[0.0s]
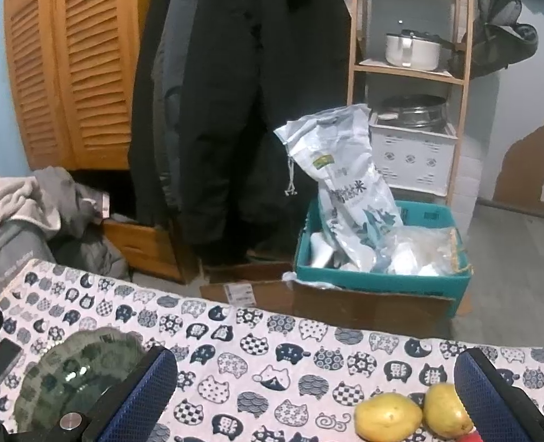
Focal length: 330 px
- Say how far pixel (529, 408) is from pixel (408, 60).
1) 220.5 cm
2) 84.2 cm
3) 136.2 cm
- 2
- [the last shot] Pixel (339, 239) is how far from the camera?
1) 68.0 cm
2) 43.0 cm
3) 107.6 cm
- 1
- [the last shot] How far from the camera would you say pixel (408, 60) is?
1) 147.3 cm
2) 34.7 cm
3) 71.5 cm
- 3
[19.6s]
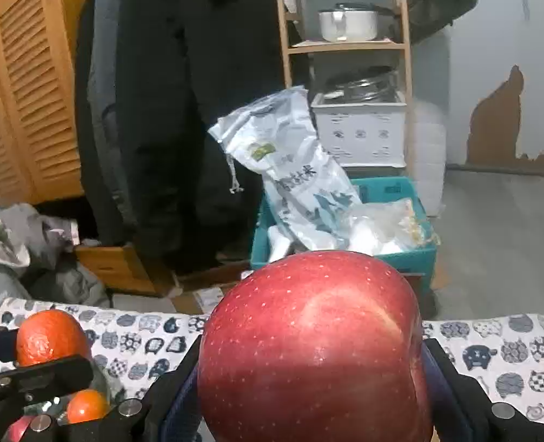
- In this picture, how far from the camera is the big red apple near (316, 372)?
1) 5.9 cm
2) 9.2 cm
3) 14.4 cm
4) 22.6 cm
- 1
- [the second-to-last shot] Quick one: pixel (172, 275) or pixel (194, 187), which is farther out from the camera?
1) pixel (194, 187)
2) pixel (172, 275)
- 2
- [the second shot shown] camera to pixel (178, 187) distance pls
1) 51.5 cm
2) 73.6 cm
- 2
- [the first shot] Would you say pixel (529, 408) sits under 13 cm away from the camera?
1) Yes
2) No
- 1
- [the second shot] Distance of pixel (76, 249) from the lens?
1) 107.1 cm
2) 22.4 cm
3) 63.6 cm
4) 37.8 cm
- 1
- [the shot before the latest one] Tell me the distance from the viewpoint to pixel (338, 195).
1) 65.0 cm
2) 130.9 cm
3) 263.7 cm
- 1
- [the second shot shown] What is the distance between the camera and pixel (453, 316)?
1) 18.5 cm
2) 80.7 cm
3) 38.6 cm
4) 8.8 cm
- 2
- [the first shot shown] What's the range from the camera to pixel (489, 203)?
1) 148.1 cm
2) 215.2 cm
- 1
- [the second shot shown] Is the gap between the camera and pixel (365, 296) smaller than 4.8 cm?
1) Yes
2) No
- 2
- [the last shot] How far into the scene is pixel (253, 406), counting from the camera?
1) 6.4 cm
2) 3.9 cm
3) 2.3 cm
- 1
